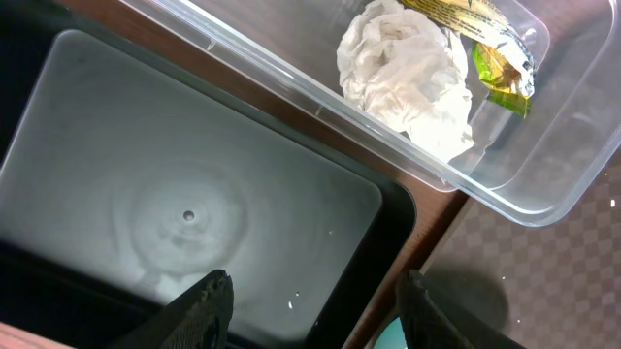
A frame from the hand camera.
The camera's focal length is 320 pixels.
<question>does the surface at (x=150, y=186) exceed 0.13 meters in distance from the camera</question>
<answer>yes</answer>
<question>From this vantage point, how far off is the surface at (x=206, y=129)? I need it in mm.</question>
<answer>220 millimeters</answer>
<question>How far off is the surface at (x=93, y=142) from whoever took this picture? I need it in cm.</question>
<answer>21.5 centimeters</answer>
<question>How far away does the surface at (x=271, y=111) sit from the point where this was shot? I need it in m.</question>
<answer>0.220 meters</answer>
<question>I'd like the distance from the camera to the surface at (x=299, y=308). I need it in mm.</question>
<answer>250 millimeters</answer>
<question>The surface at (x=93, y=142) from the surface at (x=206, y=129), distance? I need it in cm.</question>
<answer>7.7 centimeters</answer>
